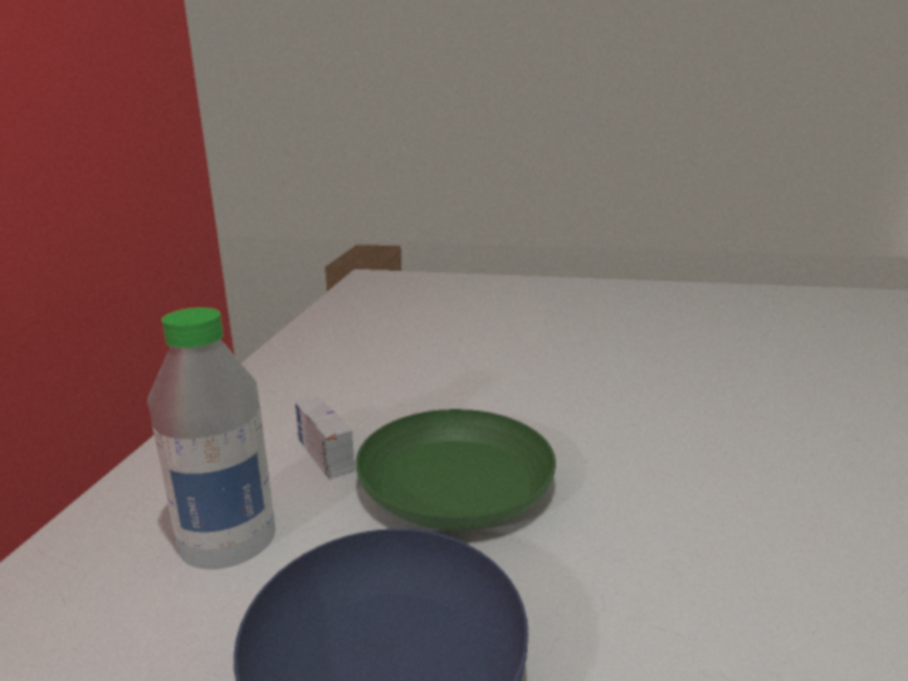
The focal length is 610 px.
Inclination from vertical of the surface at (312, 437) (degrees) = 1
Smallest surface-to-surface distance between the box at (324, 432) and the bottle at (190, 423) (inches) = 2.1
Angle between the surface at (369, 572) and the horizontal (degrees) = 48
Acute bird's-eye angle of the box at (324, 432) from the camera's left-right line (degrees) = 58
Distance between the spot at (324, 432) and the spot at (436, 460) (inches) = 3.5
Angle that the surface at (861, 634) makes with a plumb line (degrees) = 90
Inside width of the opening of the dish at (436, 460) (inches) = 5.5
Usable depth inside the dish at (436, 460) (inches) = 0.8
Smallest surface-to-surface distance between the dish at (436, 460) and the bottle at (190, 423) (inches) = 2.3
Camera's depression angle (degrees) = 21
